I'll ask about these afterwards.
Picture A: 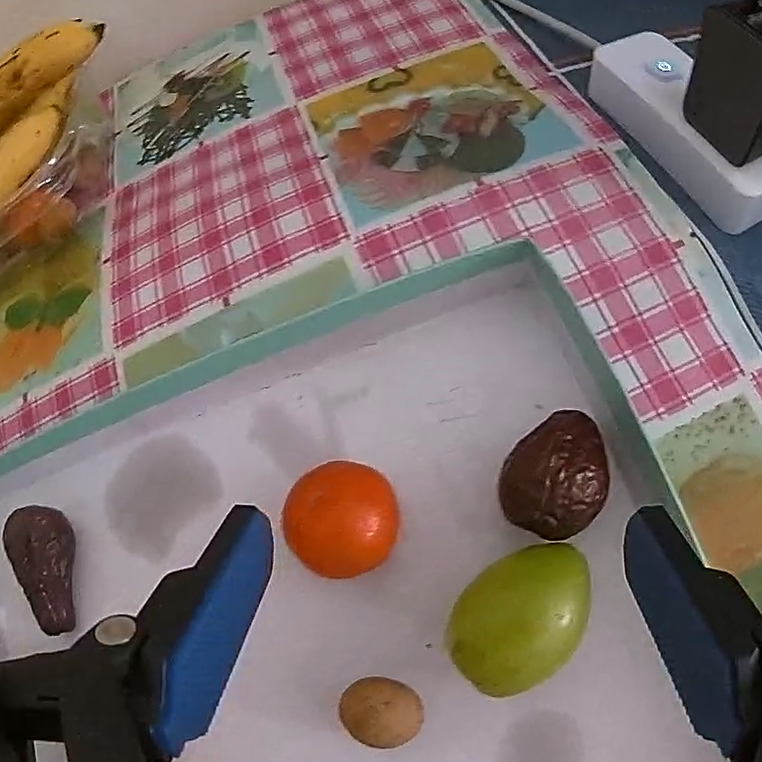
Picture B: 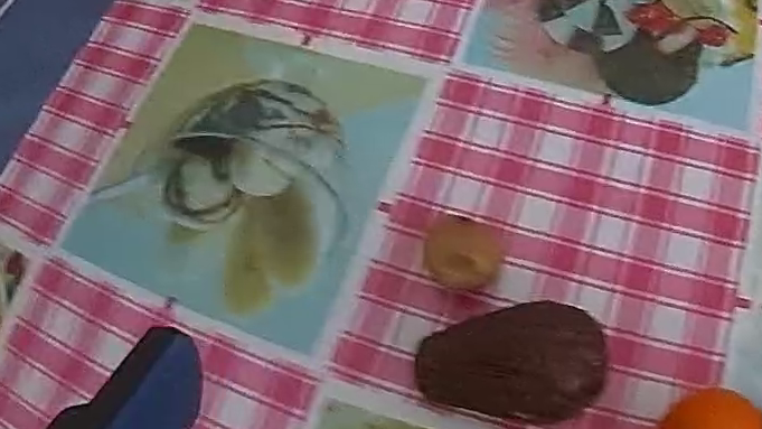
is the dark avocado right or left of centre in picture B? right
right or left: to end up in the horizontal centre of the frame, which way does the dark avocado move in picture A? left
